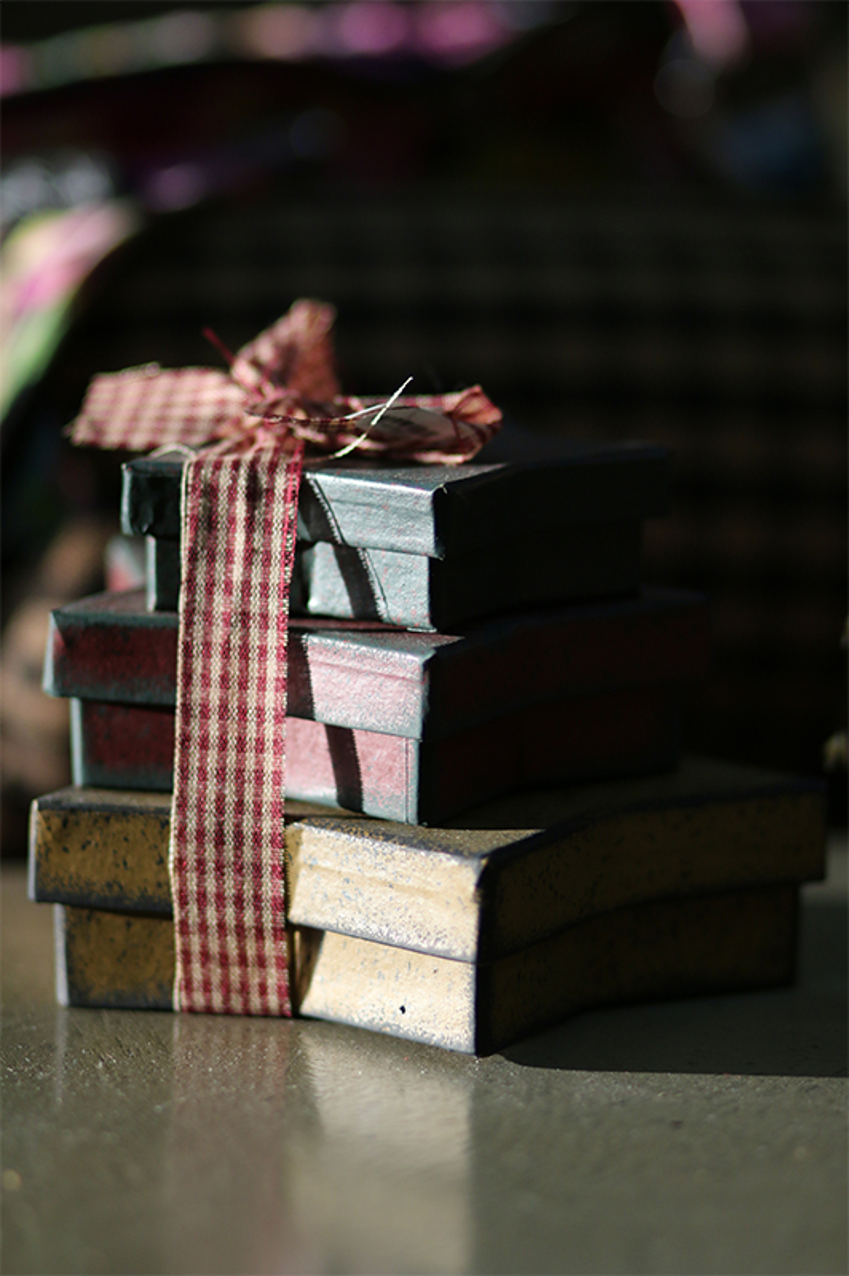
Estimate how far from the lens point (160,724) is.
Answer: 28.5cm.
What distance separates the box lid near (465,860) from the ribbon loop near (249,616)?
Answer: 4.3cm.
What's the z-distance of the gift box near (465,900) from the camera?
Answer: 25.9cm.
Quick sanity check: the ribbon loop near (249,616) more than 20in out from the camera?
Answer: Nope.
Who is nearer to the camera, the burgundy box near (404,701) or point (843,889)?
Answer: The burgundy box near (404,701).
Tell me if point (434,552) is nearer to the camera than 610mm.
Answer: Yep.
